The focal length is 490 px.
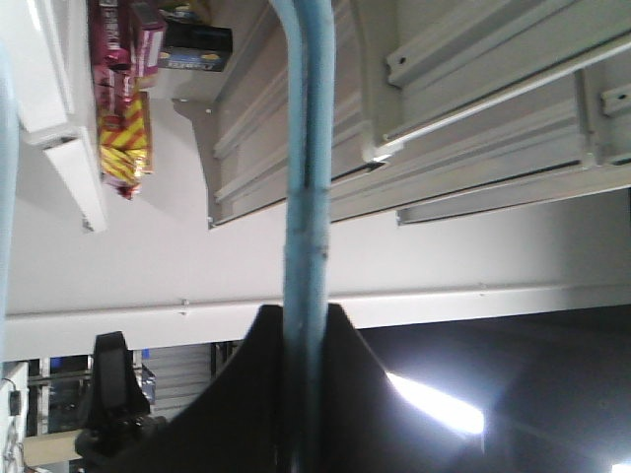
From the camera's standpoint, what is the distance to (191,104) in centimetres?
125.4

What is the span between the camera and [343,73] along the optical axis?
1.944 ft

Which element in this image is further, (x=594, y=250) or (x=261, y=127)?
(x=594, y=250)

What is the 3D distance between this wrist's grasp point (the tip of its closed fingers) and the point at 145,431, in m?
0.364

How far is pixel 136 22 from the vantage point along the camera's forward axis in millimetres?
597

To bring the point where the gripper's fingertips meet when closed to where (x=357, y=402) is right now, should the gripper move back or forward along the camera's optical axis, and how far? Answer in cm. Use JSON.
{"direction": "back", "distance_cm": 4.1}

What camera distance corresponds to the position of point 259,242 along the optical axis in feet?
4.744

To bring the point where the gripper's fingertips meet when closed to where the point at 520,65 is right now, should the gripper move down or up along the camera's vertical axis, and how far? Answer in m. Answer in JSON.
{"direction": "up", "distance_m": 0.132}

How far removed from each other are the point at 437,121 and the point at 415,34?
105 millimetres

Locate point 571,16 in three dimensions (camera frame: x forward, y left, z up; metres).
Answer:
(0.299, -0.164, 0.122)

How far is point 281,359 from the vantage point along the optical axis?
0.318ft

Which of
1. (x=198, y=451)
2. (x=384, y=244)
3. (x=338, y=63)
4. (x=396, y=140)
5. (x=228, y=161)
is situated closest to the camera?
(x=198, y=451)

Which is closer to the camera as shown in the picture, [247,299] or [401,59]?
[401,59]

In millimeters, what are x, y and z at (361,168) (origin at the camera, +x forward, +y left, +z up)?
(505, -60, 49)

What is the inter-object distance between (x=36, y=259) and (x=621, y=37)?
1.351m

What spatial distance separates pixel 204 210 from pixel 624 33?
4.060 feet

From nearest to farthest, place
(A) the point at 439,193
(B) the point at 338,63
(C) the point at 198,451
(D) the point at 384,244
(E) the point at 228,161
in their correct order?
(C) the point at 198,451 → (B) the point at 338,63 → (A) the point at 439,193 → (E) the point at 228,161 → (D) the point at 384,244

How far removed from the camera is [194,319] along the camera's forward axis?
1385 mm

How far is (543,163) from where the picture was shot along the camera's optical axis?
2.055 feet

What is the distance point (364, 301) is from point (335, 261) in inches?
6.37

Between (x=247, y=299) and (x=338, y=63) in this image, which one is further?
(x=247, y=299)

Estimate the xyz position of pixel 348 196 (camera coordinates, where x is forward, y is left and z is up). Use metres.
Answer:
(1.144, -0.106, 0.045)

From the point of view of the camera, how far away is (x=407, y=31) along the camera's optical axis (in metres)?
0.461

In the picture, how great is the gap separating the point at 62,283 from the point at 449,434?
139.5 cm

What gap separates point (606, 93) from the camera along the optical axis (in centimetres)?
55.4

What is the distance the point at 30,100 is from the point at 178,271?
3.647ft

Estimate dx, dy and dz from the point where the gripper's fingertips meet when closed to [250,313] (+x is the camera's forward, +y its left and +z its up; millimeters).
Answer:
(1312, 155, -260)
